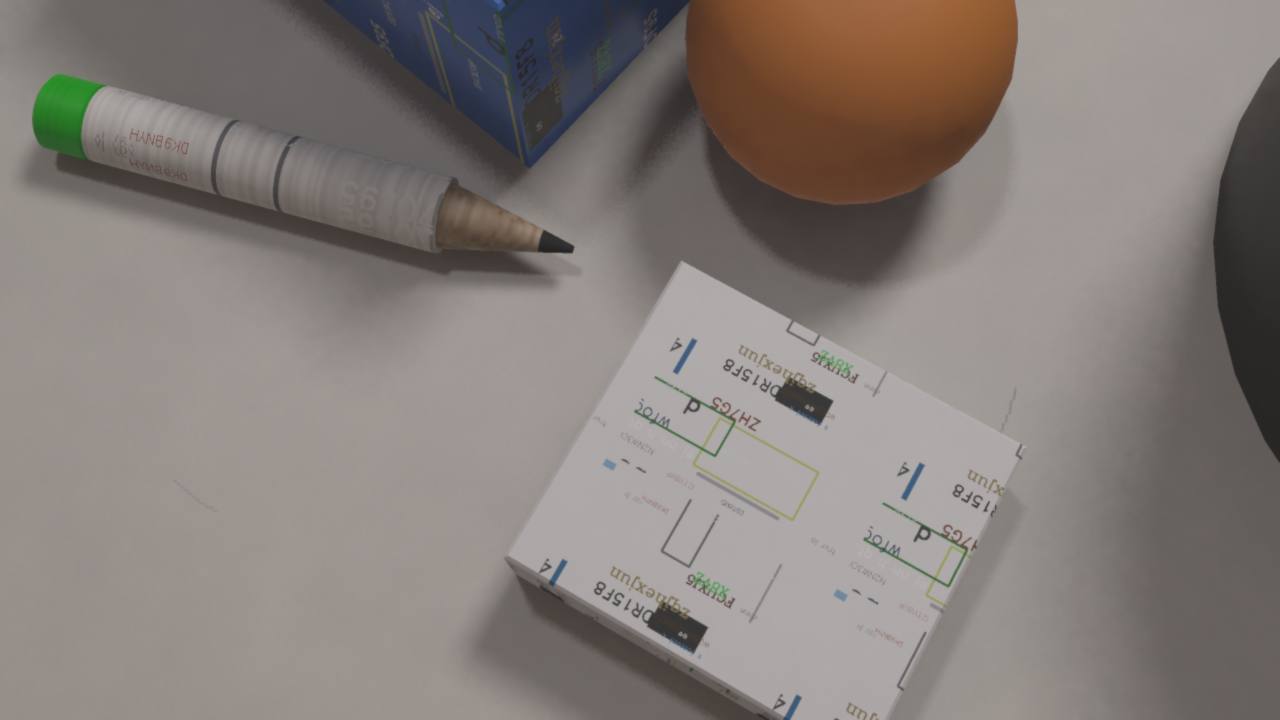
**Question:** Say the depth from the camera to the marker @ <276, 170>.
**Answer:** about 333 millimeters

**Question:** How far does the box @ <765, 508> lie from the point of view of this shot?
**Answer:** about 300 millimeters

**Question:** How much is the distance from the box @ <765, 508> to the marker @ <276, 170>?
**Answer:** about 140 millimeters

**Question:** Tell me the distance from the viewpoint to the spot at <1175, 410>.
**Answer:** about 336 millimeters

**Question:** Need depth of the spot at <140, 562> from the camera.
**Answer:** about 327 millimeters

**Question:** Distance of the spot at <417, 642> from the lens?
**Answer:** about 322 millimeters

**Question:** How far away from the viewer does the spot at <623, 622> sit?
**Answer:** about 294 millimeters

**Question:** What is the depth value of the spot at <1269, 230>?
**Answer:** about 313 millimeters

